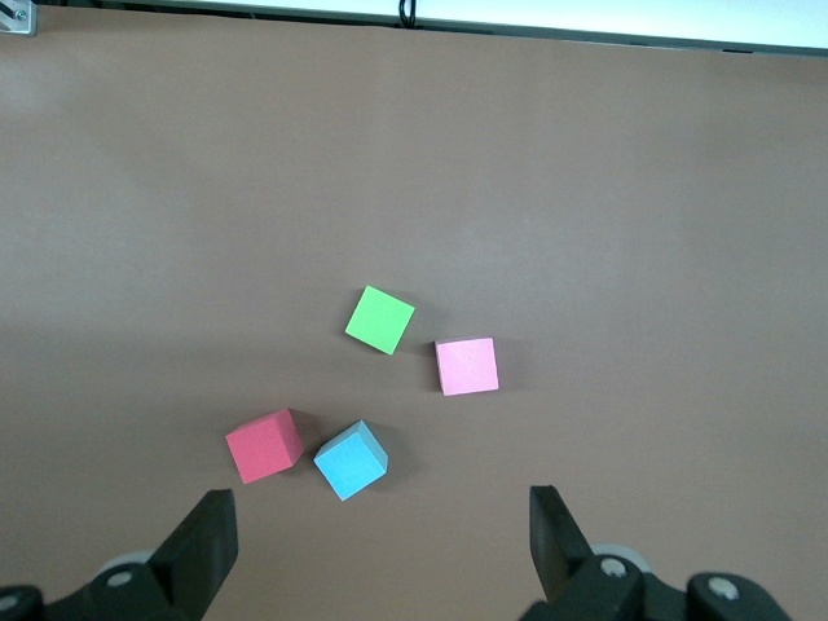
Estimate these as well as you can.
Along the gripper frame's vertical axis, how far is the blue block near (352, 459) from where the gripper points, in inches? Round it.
Down 6 in.

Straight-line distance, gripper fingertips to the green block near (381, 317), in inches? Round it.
Approximately 16 in.

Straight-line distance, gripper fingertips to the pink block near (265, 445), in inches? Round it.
Approximately 17 in.

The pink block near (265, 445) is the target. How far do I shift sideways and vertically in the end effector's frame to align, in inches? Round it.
Left 6 in, down 5 in.

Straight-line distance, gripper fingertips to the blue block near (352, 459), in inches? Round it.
Approximately 16 in.

